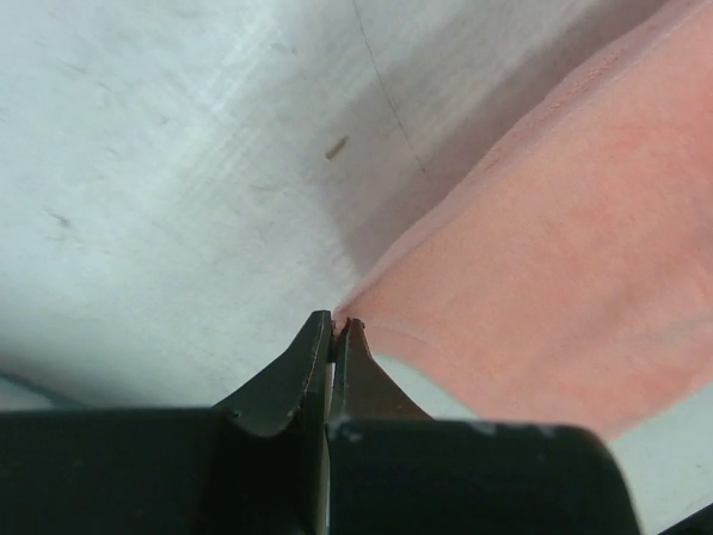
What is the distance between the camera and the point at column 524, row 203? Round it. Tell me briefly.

I'd estimate 20 cm.

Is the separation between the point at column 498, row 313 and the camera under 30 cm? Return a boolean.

true

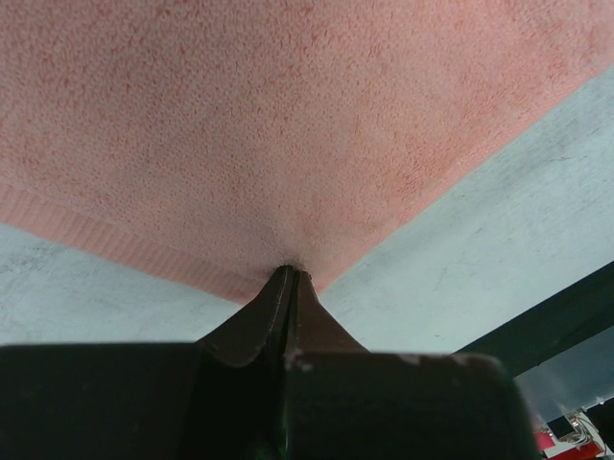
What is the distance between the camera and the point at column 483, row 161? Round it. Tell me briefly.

I'd estimate 14 cm.

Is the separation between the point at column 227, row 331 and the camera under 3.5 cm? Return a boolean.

false

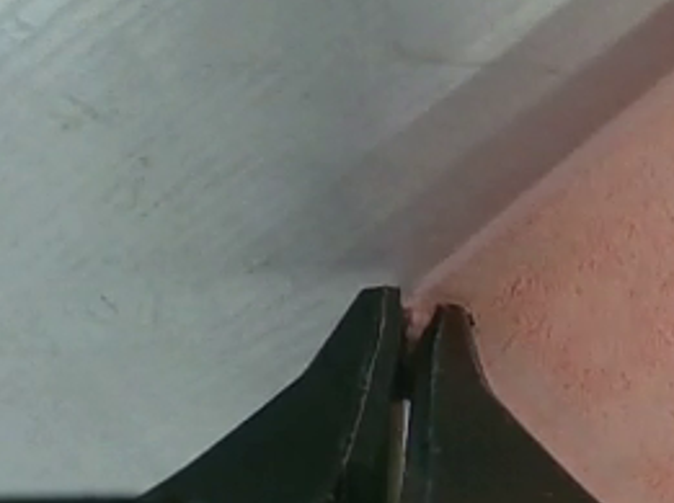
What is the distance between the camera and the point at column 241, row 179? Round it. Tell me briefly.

I'd estimate 15 cm.

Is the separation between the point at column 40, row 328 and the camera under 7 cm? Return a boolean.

false

